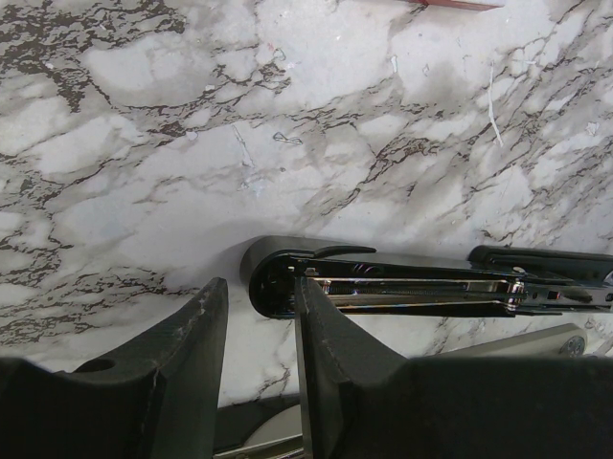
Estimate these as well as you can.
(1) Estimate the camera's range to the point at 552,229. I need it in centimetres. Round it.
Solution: Roughly 26 centimetres
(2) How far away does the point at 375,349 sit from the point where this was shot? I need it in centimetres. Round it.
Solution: Roughly 8 centimetres
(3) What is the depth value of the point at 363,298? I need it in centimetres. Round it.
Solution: Roughly 18 centimetres
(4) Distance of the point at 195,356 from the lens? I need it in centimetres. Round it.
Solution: Roughly 8 centimetres
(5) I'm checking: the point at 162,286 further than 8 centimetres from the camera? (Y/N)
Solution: Y
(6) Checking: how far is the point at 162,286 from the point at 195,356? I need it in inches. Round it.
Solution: Roughly 3 inches
